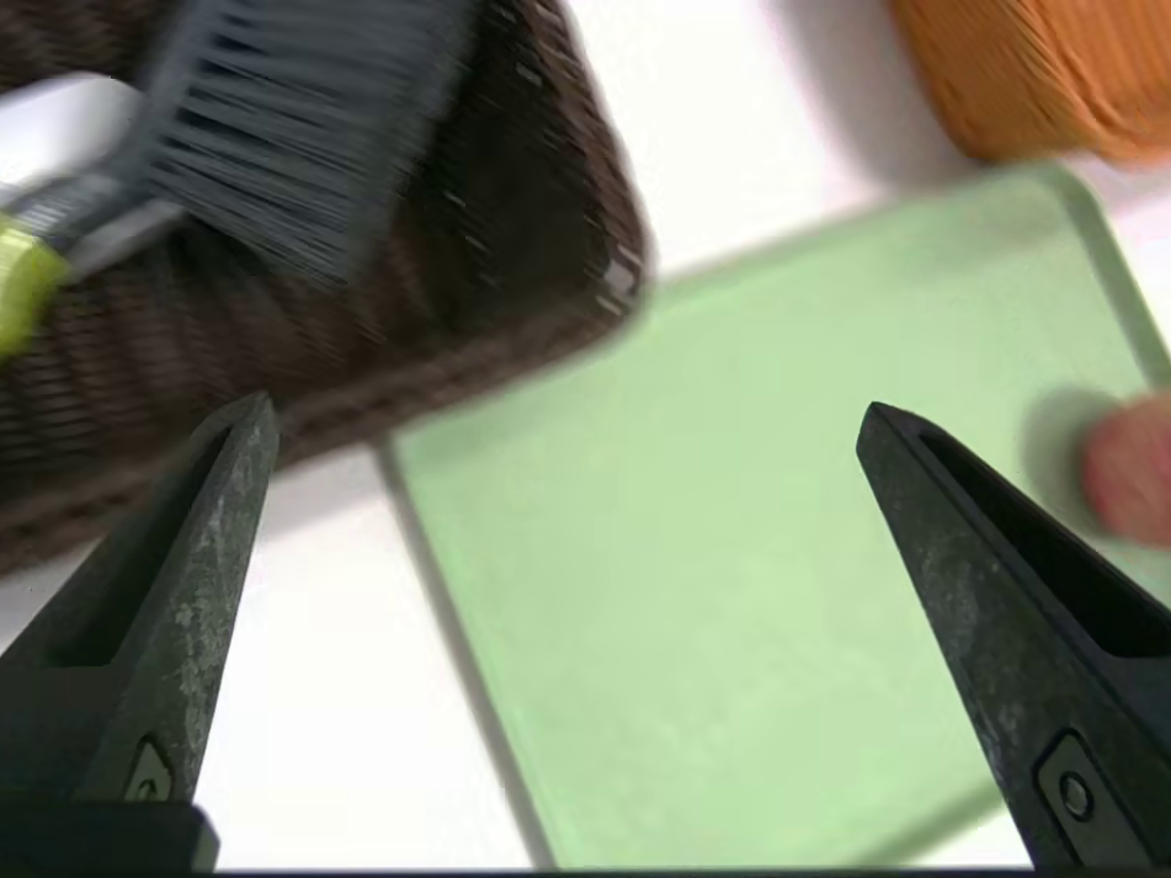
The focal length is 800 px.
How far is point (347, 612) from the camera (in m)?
0.317
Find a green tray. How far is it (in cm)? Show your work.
Location: (666, 558)
Endpoints: (725, 267), (950, 828)
Apparent size = √((950 - 725)² + (828 - 267)²) = 604 px
Physical size ≈ 27.0 cm
Distance from the camera = focal length · physical size / apparent size = 800 · 27.0 / 604 = 35.8 cm
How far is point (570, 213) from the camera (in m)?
0.253
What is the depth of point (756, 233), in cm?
37.6
